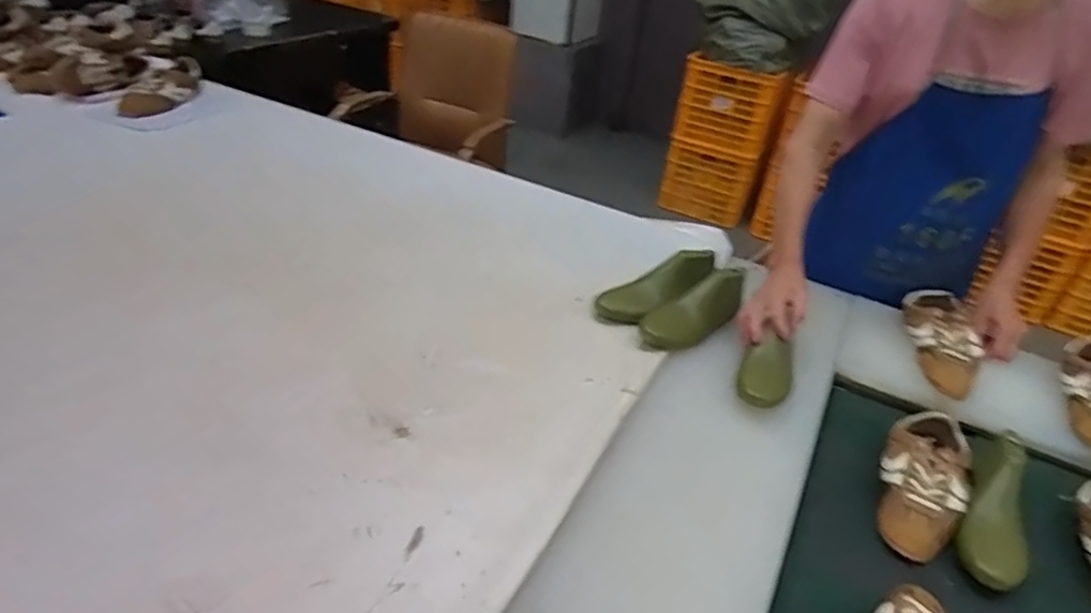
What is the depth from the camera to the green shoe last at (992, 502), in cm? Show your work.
Edge pixels: (999, 433), (1002, 592)
Physical size across the view ≈ 20.4 cm
Size in pixels = √((1002 - 999)² + (592 - 433)²) = 159 px
Focal length ≈ 660 px
Depth = focal length · physical size / size in pixels = 660 · 20.4 / 159 = 84.7 cm
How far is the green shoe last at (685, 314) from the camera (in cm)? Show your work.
Edge pixels: (642, 339), (745, 274)
Physical size across the view ≈ 20.1 cm
Size in pixels = √((745 - 642)² + (339 - 274)²) = 122 px
Depth = focal length · physical size / size in pixels = 660 · 20.1 / 122 = 108.7 cm
